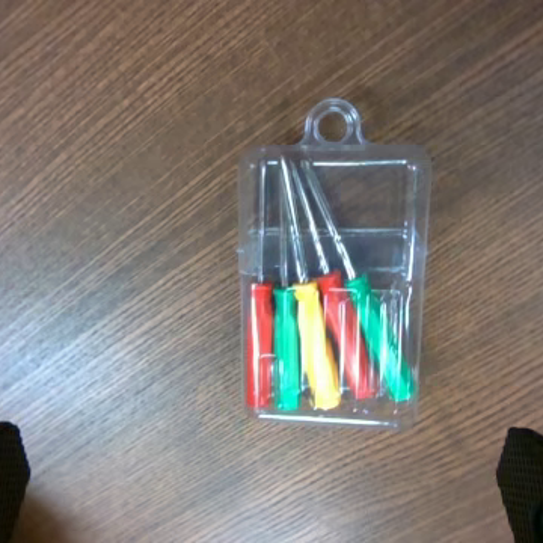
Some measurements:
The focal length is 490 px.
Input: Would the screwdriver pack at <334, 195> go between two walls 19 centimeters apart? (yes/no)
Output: yes
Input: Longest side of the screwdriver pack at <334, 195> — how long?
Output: 13.9 centimeters
